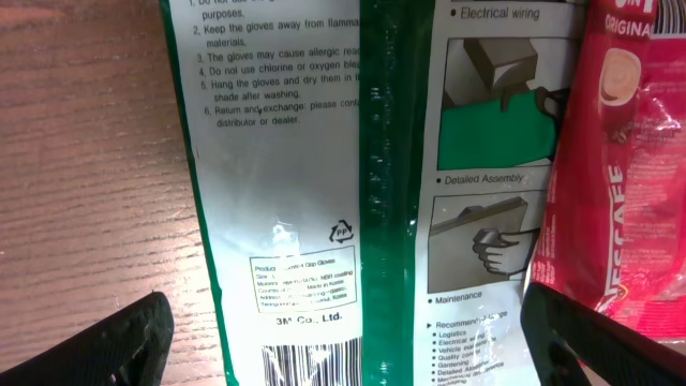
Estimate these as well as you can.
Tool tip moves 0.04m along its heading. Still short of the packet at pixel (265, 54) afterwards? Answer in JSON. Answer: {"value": false}
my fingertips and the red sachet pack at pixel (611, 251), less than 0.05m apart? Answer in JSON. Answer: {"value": false}
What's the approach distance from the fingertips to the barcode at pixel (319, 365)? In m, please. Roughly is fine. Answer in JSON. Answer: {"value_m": 0.02}
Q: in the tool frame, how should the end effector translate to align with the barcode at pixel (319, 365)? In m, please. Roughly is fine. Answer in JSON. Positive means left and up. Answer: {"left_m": 0.01, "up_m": -0.04}
